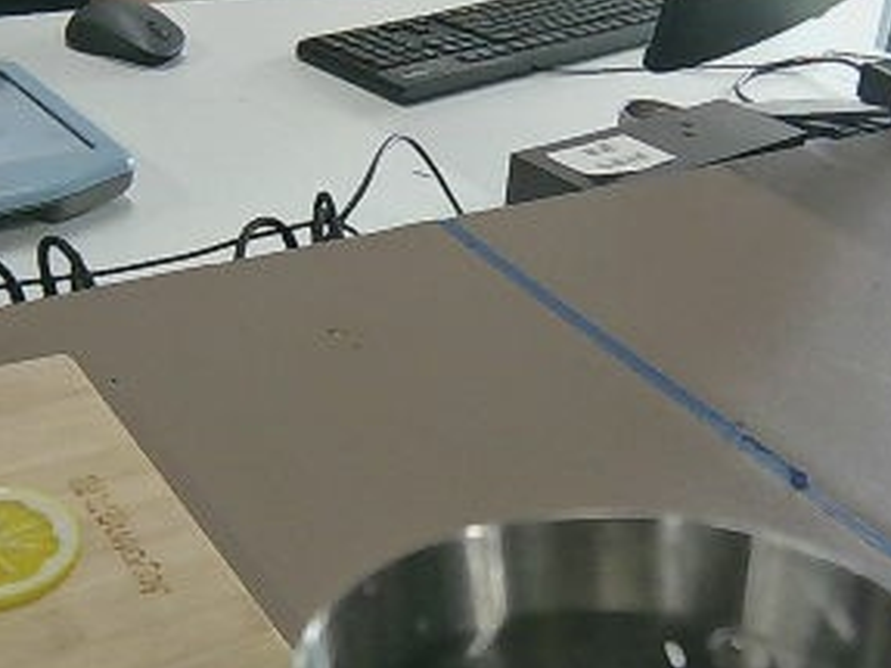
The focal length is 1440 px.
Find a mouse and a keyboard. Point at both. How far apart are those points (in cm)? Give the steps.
Mouse: at (119, 29), depth ≈ 121.7 cm
Keyboard: at (457, 48), depth ≈ 129.1 cm
Offset across the image ≈ 28.4 cm
Depth offset = 129.1 - 121.7 = 7.4 cm
Distance = √(offset across the image² + depth offset²) = √(28.4² + 7.4²) = 29.3 cm
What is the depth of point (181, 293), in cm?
66.4
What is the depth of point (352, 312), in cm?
66.8
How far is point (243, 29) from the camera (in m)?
1.323
